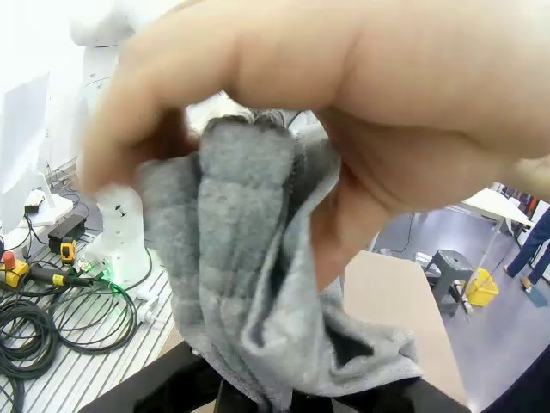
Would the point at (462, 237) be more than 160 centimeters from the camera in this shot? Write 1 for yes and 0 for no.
1
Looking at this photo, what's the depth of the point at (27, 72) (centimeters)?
roughly 184 centimeters
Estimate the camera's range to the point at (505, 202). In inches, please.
roughly 74 inches
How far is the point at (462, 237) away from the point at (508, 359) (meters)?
roughly 1.92 meters
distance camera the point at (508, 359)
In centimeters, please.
roughly 161 centimeters
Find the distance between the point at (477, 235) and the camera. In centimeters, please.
roughly 341 centimeters
